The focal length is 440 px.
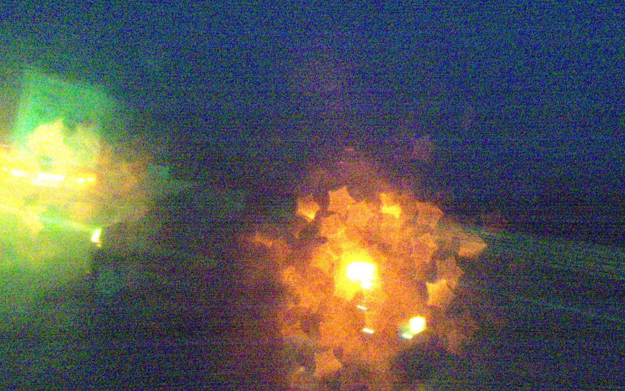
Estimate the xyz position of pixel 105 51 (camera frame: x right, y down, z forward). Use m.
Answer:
(-6.75, -4.54, 14.95)

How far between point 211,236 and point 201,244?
114 mm

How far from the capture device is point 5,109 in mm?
14658

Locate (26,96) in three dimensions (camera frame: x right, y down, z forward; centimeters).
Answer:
(-829, -276, 1346)

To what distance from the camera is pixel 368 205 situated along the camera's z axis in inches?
125

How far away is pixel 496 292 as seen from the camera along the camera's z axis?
8.37 m

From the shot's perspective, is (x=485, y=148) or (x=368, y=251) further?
(x=368, y=251)

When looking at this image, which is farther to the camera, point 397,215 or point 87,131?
point 87,131

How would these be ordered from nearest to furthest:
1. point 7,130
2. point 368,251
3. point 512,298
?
1. point 368,251
2. point 512,298
3. point 7,130

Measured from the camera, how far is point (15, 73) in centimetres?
1333

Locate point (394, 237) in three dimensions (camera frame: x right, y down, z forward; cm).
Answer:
(59, 29, 309)

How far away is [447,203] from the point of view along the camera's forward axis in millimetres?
2937

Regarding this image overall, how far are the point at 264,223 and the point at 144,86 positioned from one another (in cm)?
1371

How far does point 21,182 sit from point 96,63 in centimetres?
420

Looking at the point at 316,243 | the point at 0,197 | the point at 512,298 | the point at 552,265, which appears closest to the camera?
the point at 316,243

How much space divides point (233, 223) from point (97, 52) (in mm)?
12937

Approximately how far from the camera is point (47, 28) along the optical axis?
1352 centimetres

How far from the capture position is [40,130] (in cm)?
1363

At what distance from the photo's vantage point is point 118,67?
598 inches

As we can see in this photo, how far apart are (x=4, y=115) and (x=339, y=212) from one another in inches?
606

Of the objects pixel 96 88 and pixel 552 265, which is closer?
pixel 552 265

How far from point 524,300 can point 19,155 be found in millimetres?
13956

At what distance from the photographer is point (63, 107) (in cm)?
1408
